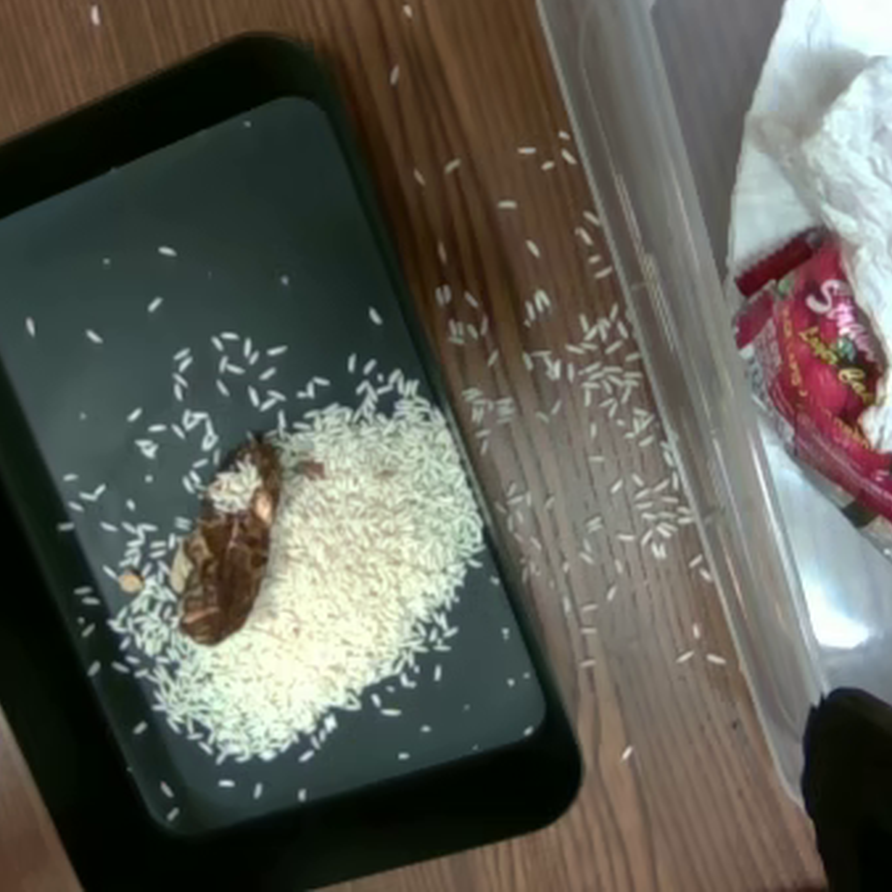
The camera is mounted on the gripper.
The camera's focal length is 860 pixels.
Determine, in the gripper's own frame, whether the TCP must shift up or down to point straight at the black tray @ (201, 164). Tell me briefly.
The gripper should go up.

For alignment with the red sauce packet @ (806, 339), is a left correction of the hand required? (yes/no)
no

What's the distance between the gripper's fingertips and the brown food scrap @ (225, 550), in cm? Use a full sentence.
The separation between the fingertips and the brown food scrap @ (225, 550) measures 20.8 cm.

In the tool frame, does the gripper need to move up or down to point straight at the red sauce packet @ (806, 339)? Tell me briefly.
Move down.

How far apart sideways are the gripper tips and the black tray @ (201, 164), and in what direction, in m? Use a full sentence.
With respect to the gripper tips, the lateral displacement of the black tray @ (201, 164) is 0.069 m left.

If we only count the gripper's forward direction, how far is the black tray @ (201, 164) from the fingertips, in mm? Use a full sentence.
The forward distance from the fingertips along the approach axis to the black tray @ (201, 164) is 234 mm.

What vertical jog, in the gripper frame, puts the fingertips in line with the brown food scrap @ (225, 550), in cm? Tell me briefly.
Shift 9.7 cm down.

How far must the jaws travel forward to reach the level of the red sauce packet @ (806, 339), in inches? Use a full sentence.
Only counting the approach direction, the red sauce packet @ (806, 339) is forward of the fingertip plane by 6.9 in.

